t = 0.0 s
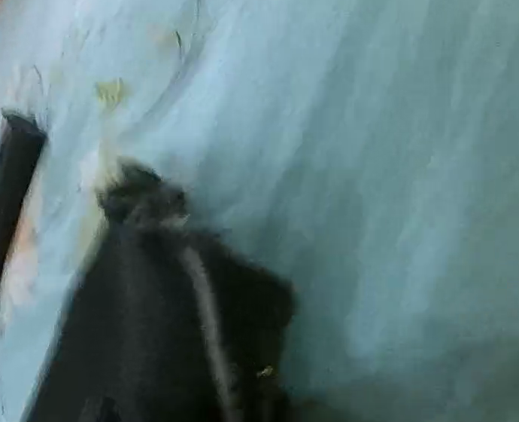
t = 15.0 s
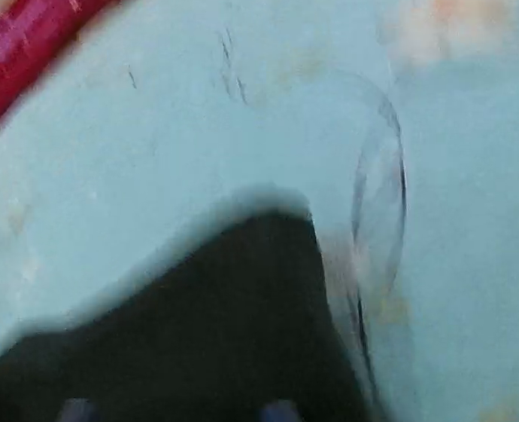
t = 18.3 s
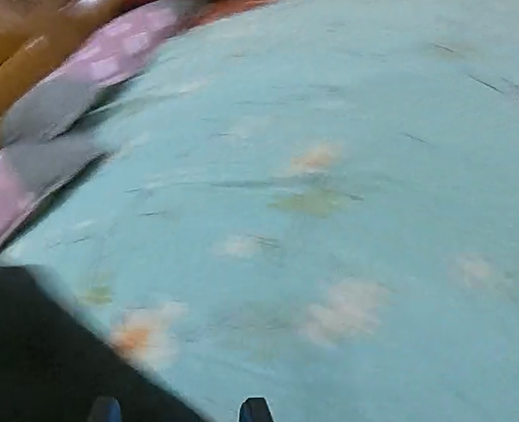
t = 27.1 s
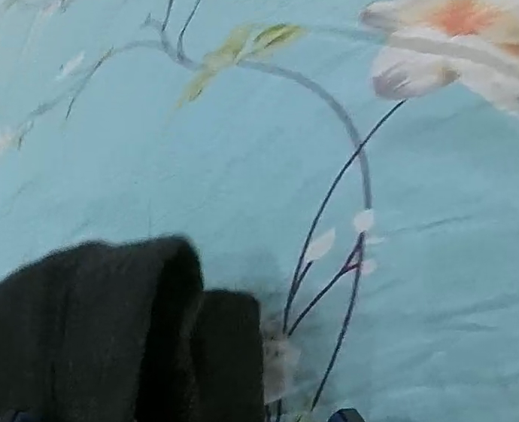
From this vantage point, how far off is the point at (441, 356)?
12.5 centimeters.
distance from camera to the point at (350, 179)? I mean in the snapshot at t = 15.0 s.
20.6 centimeters.
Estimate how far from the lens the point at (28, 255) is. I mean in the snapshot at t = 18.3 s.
57.6 centimeters.
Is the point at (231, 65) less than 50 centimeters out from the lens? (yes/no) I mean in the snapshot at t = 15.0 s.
Yes.
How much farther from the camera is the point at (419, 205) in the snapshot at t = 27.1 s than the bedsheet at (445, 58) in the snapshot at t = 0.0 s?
5.7 centimeters.
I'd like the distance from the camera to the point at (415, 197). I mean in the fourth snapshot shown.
15.4 centimeters.
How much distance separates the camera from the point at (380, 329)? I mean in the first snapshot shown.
9.6 centimeters.
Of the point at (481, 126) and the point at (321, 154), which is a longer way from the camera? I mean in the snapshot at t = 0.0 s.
The point at (321, 154).
